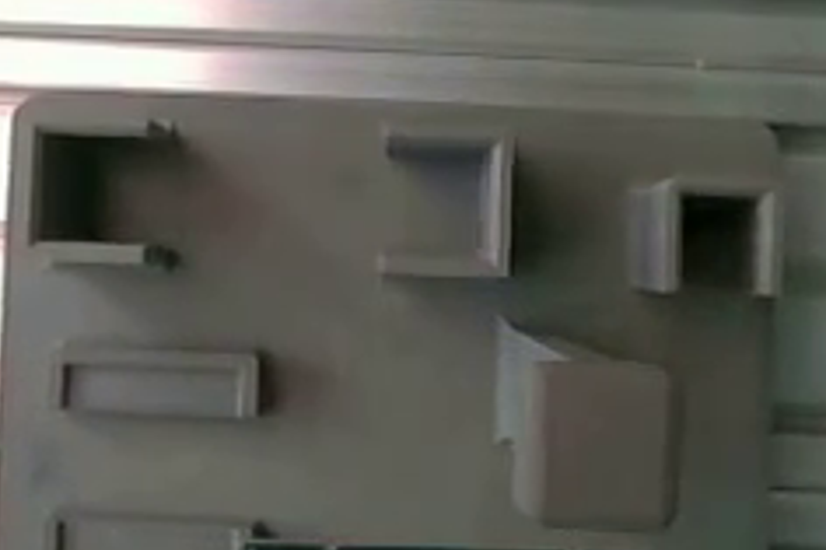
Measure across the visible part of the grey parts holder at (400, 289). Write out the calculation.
Actual size ~ 21.5 cm
Opposite edges: (3, 451), (766, 468)
Apparent size = sqrt((766 - 3)**2 + (468 - 451)**2) = 763 px
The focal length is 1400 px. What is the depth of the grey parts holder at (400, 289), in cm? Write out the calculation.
Distance = focal length * actual size / apparent size = 1400 * 21.5 / 763 = 39.4 cm
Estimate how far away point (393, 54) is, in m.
0.404
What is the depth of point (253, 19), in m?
0.406
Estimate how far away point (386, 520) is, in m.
0.390
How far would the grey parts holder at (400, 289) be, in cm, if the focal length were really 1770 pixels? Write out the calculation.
Distance = focal length * actual size / apparent size = 1770 * 21.5 / 763 = 49.9 cm
